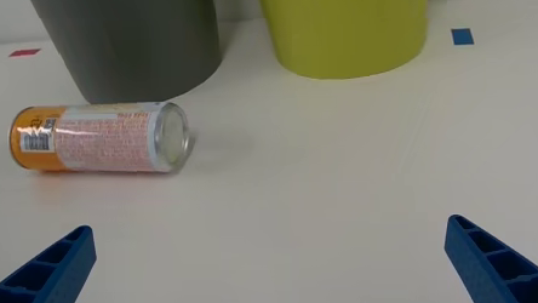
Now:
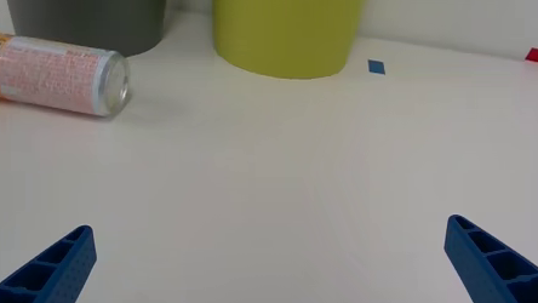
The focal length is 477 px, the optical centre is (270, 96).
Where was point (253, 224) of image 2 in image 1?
[341, 282]
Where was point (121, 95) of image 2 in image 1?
[183, 145]
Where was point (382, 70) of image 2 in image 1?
[469, 39]
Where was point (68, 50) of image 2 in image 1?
[118, 112]
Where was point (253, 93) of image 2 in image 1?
[324, 105]
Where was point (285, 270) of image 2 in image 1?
out of view
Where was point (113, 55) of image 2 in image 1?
[164, 106]
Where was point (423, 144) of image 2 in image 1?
[535, 131]
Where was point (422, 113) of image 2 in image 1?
[527, 86]
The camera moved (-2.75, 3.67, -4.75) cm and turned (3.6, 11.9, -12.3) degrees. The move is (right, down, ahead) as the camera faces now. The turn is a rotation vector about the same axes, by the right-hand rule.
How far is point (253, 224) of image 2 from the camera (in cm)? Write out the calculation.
Match in image 1: (341, 282)
Lens distortion: small
With the camera's turn undone = (341, 282) rotated by (-3.6, -11.9, 12.3) degrees = (197, 318)
Parallax in y = 318 - 224 = 94 px
Pixels from centre = 318 - 96 = 222 px
Depth = (focal length · move down - pixels from centre · move ahead) / parallax = (477 · 3.67 - 222 · (-4.75)) / 94 = (1750.59 - (-1054.5)) / 94 = 2805.09 / 94 = 29.8 cm
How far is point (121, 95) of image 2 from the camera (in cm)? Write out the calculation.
Match in image 1: (183, 145)
Lens distortion: small
With the camera's turn undone = (183, 145) rotated by (-3.6, -11.9, 12.3) degrees = (62, 147)
Parallax in x = 62 - 121 = -59 px
Pixels from centre = 62 - 270 = -208 px
Depth = (focal length · move right - pixels from centre · move ahead) / parallax = (477 · (-2.75) - (-208) · (-4.75)) / (-59) = (-1311.75 - 988) / (-59) = -2299.75 / (-59) = 39.0 cm
